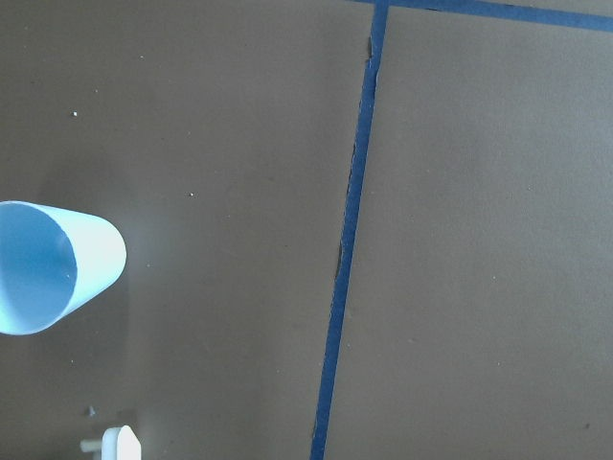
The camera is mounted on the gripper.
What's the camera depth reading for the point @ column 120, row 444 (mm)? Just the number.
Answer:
319
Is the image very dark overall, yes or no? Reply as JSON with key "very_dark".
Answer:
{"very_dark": "no"}
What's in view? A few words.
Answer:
Pale cup, blue tape lines, dark surface, small white object at the bottom edge
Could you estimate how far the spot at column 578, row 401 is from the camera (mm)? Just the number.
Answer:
322
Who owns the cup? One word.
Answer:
Unknown
